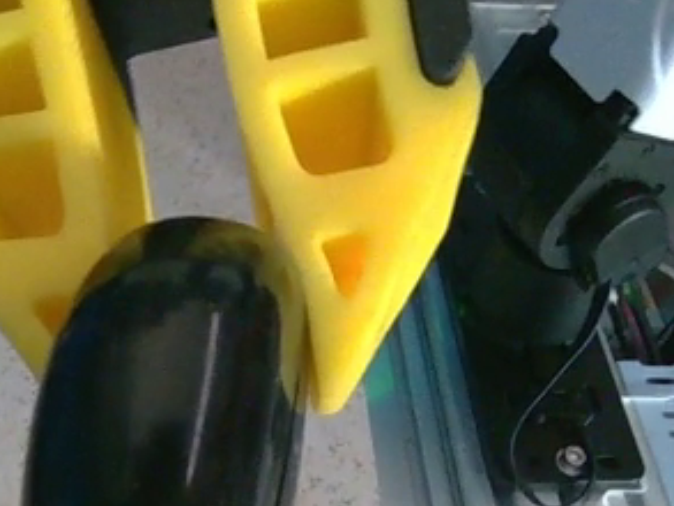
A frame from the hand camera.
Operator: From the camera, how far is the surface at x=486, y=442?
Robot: Maybe 42.6 cm.
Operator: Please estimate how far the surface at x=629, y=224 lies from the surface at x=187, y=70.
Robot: Close to 32.2 cm.
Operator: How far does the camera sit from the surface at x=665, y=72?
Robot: It's about 34.4 cm away.
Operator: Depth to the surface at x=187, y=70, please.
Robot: About 59.0 cm from the camera.
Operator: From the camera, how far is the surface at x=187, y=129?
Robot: Close to 55.0 cm.
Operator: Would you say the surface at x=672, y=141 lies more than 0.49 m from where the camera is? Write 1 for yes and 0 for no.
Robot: 0
